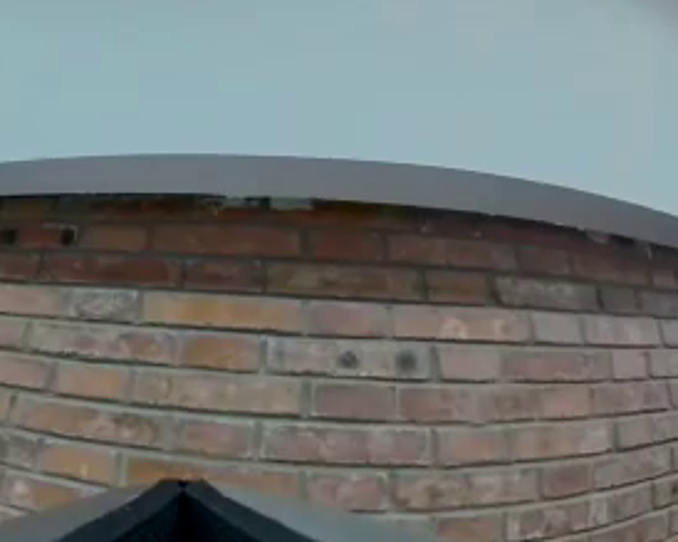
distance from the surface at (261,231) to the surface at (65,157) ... 31.1 cm
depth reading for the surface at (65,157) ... 40.2 cm
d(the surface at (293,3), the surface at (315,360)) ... 61.1 cm
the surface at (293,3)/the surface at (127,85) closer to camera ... the surface at (127,85)
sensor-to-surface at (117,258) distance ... 50.3 cm
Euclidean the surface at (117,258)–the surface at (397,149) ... 43.3 cm
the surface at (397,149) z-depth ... 51.4 cm
